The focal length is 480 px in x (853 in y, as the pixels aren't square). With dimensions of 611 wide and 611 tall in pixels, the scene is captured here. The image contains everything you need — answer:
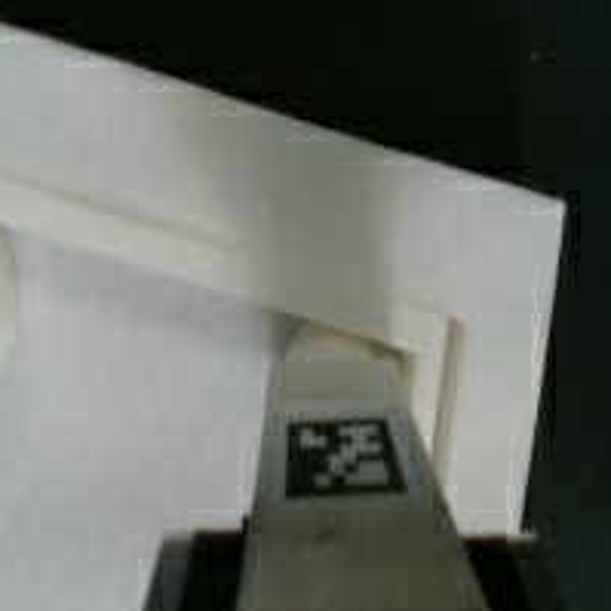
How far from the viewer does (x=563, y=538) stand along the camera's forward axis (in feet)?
0.505

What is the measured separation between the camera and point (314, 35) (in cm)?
14.0

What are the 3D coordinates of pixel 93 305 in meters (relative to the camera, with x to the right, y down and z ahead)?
(-0.065, 0.000, 0.150)

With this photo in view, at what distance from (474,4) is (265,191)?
6.9 cm

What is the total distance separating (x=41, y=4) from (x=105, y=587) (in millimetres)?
104

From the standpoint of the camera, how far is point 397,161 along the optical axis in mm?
115

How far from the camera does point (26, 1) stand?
0.467 ft

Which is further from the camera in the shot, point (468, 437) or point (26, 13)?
point (26, 13)

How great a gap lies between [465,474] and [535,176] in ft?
0.184

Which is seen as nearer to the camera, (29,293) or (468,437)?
(468,437)

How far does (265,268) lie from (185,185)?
22mm

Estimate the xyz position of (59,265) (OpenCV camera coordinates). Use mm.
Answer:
(-75, -7, 149)

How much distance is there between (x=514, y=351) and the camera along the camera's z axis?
11.9 cm

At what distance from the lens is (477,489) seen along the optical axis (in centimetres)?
12.3

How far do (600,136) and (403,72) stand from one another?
0.190 ft

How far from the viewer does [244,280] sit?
0.396ft

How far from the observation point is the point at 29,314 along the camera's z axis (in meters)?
0.152

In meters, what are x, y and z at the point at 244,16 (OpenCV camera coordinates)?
(-0.018, -0.047, 0.140)

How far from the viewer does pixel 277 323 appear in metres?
0.148

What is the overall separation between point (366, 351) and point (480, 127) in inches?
2.09

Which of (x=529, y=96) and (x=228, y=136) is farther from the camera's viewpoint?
(x=529, y=96)
